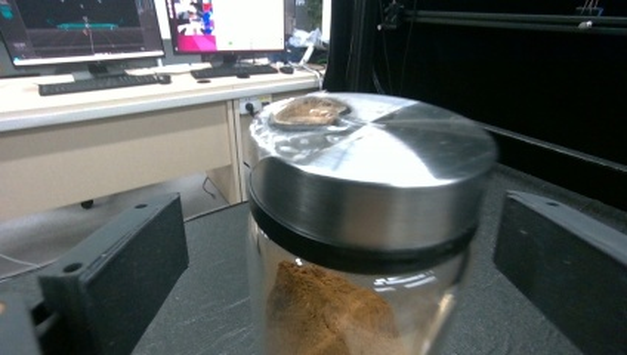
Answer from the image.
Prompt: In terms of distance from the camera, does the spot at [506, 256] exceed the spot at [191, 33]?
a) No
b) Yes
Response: a

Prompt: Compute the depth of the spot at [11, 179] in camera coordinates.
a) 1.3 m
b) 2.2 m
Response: a

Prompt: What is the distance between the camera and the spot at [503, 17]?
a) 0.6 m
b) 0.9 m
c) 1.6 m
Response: b

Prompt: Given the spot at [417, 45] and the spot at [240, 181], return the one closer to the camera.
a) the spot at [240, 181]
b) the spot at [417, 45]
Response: b

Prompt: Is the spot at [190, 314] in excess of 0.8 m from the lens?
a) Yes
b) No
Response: b

